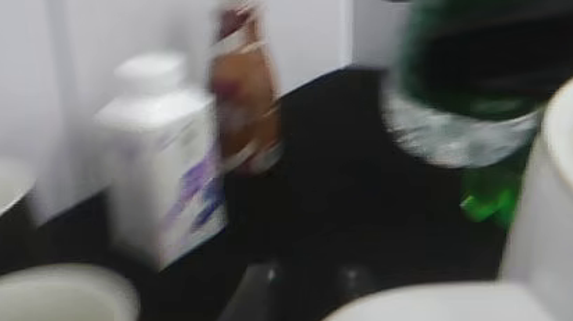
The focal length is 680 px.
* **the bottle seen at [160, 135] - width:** 7 cm
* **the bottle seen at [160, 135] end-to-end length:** 13 cm
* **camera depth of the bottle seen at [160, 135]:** 40 cm
